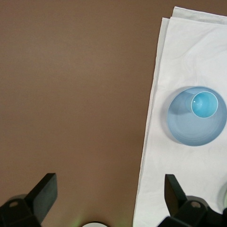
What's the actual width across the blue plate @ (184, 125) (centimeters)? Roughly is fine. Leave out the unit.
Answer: 20
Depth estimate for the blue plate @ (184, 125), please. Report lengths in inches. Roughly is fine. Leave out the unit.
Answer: 24
